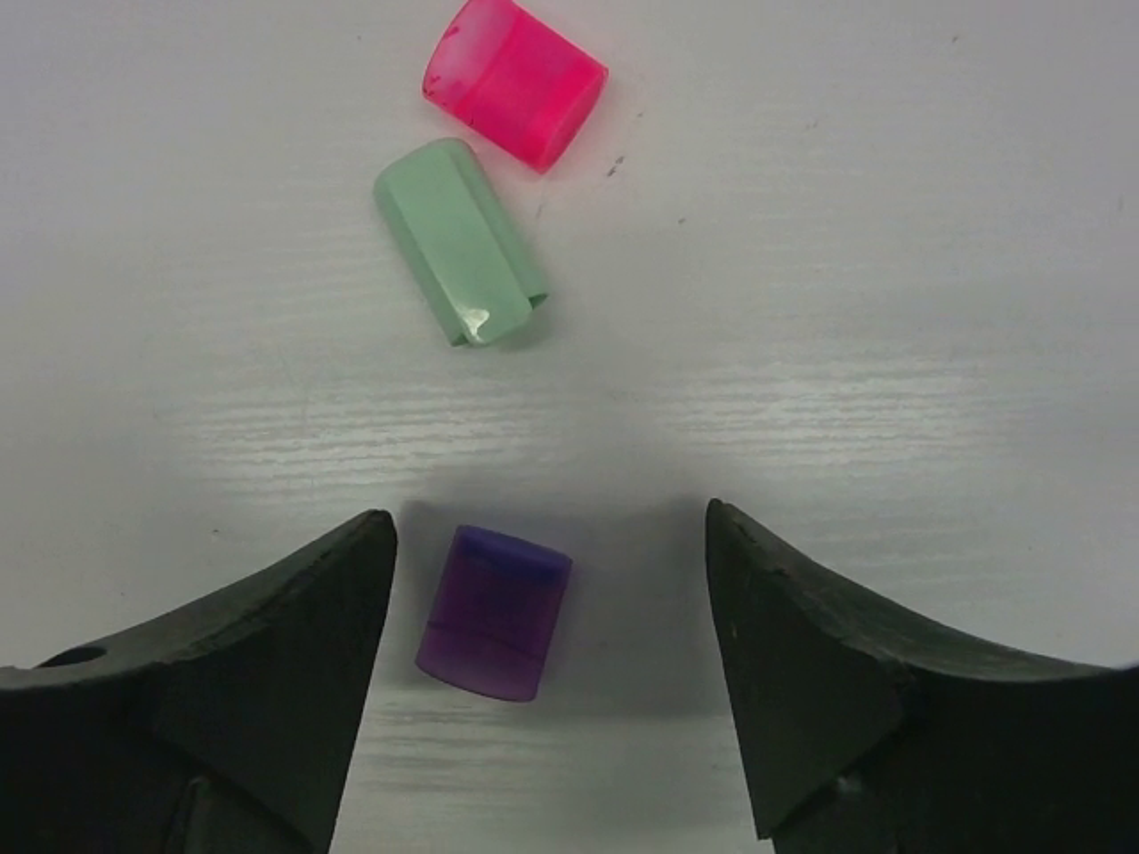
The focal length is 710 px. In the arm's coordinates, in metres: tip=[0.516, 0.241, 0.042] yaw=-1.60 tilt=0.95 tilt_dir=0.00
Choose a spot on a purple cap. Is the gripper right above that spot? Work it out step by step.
Purple cap: pixel (495, 605)
Spot straight below the gripper: (550, 521)
Offset right in the picture ≈ -0.011 m
Offset up in the picture ≈ -0.016 m
Picture right, in the arm's axes = (cos(yaw), sin(yaw)) = (cos(-1.60), sin(-1.60)) = (-0.029, -1.000)
Picture up, in the arm's axes = (-sin(yaw), cos(yaw)) = (1.000, -0.029)
Move = offset right * picture right + offset up * picture up = -0.011 * (-0.029, -1.000) + (-0.016) * (1.000, -0.029) = (-0.016, 0.011) m
Goal = tip + move = (0.516, 0.241) + (-0.016, 0.011) = (0.500, 0.252) m
Length of the move = sqrt((-0.016)^2 + 0.011^2) = 0.019 m
Lined up (within 0.02 m)? 0.019 < 0.02, so yes
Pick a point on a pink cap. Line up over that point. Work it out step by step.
Pink cap: pixel (504, 72)
Spot straight below the gripper: (550, 521)
Offset right in the picture ≈ -0.008 m
Offset up in the picture ≈ 0.091 m
Picture right, in the arm's axes = (cos(yaw), sin(yaw)) = (cos(-1.60), sin(-1.60)) = (-0.029, -1.000)
Picture up, in the arm's axes = (-sin(yaw), cos(yaw)) = (1.000, -0.029)
Move = offset right * picture right + offset up * picture up = -0.008 * (-0.029, -1.000) + 0.091 * (1.000, -0.029) = (0.091, 0.005) m
Goal = tip + move = (0.516, 0.241) + (0.091, 0.005) = (0.607, 0.246) m
Length of the move = sqrt(0.091^2 + 0.005^2) = 0.091 m
Lined up before moving (within 0.02 m)? 0.091 >= 0.02, so no
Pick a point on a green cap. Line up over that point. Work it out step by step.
Green cap: pixel (476, 271)
Spot straight below the gripper: (550, 521)
Offset right in the picture ≈ -0.013 m
Offset up in the picture ≈ 0.051 m
Picture right, in the arm's axes = (cos(yaw), sin(yaw)) = (cos(-1.60), sin(-1.60)) = (-0.029, -1.000)
Picture up, in the arm's axes = (-sin(yaw), cos(yaw)) = (1.000, -0.029)
Move = offset right * picture right + offset up * picture up = -0.013 * (-0.029, -1.000) + 0.051 * (1.000, -0.029) = (0.051, 0.012) m
Goal = tip + move = (0.516, 0.241) + (0.051, 0.012) = (0.567, 0.253) m
Length of the move = sqrt(0.051^2 + 0.012^2) = 0.052 m
Lined up before moving (within 0.02 m)? 0.052 >= 0.02, so no
